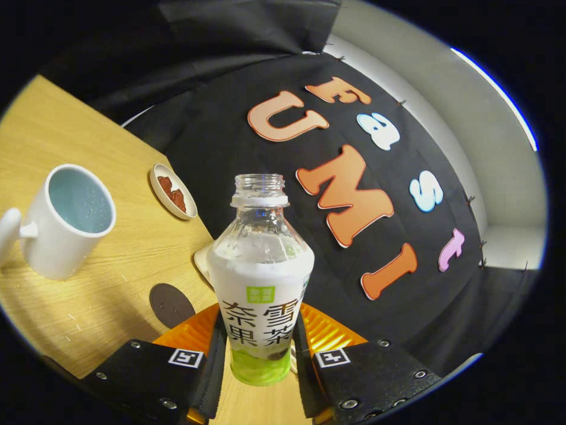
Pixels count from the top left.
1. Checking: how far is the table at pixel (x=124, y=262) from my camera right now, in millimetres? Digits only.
207
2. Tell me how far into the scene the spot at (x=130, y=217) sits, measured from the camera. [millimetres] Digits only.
283
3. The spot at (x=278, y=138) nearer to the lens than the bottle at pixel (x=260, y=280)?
No
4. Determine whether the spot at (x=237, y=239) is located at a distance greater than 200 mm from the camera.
No
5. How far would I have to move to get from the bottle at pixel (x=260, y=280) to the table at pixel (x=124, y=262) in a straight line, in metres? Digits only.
0.259
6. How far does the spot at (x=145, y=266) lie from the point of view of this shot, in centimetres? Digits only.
24.3
